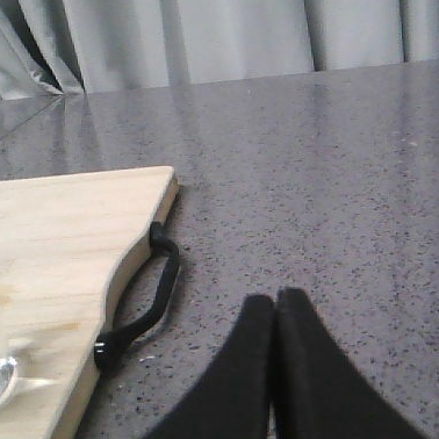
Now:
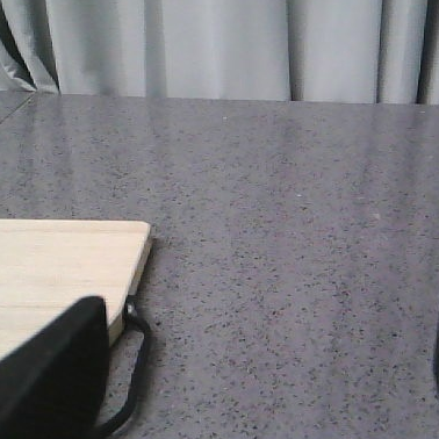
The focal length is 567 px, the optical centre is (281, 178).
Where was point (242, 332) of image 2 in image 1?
[276, 247]
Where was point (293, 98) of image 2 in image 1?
[317, 69]
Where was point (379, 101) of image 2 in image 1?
[406, 60]
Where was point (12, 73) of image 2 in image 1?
[37, 78]
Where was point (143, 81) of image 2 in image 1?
[166, 72]
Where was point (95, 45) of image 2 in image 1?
[115, 40]
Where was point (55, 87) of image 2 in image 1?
[80, 88]
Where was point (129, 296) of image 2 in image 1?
[154, 223]
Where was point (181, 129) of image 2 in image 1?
[205, 104]
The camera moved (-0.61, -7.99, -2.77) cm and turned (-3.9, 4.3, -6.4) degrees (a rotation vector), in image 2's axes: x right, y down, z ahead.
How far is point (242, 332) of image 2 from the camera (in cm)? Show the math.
In image 1: (276, 247)
Lens distortion: small
Corrected for the turn = (276, 247) rotated by (3.9, -4.3, 6.4) degrees = (228, 205)
Parallax in y = 205 - 332 = -127 px
Pixels from centre = 205 - 178 = 27 px
Depth = (focal length × move down - pixels from centre × move ahead) / parallax = (567 × (-7.99) - 27 × (-2.77)) / (-127) = (-4530.33 - (-74.79)) / (-127) = -4455.54 / (-127) = 35.1 cm
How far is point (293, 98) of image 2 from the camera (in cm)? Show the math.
In image 1: (317, 69)
Lens distortion: small
Corrected for the turn = (317, 69) rotated by (3.9, -4.3, 6.4) degrees = (289, 31)
Parallax in y = 31 - 98 = -67 px
Pixels from centre = 31 - 178 = -147 px
Depth = (focal length × move down - pixels from centre × move ahead) / parallax = (567 × (-7.99) - (-147) × (-2.77)) / (-67) = (-4530.33 - 407.19) / (-67) = -4937.52 / (-67) = 73.7 cm
